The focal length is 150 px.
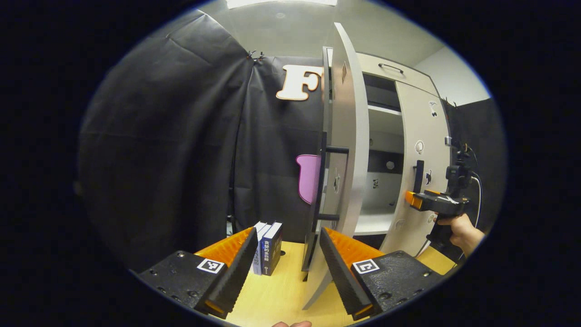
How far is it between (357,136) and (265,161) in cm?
66.6

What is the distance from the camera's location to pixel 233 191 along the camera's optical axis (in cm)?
72.7

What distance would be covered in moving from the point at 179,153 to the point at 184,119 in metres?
0.140

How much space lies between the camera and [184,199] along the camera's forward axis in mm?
465

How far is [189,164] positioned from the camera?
470 millimetres

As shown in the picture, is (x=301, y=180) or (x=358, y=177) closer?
(x=358, y=177)

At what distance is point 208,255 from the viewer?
3.03 inches

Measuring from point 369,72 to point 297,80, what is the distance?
485mm

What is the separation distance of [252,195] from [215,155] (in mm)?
316

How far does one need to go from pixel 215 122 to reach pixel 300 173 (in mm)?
513

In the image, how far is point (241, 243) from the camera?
10.7 centimetres

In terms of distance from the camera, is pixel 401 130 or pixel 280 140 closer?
pixel 401 130

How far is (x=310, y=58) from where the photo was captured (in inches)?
27.55

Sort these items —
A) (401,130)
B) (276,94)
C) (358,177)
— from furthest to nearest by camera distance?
(276,94) > (401,130) > (358,177)

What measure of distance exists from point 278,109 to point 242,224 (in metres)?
0.771

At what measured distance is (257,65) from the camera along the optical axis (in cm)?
74.0

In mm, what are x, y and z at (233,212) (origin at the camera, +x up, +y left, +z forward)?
(-298, 316, 740)

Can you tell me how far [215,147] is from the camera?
597 mm

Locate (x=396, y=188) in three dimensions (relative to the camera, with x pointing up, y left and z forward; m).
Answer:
(-0.134, -0.565, 0.603)

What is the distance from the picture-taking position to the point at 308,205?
77.6cm

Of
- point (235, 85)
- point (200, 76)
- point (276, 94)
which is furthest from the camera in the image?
point (276, 94)

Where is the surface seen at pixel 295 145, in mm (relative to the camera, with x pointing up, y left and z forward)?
(122, -33, 762)

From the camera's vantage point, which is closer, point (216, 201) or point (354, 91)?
point (354, 91)
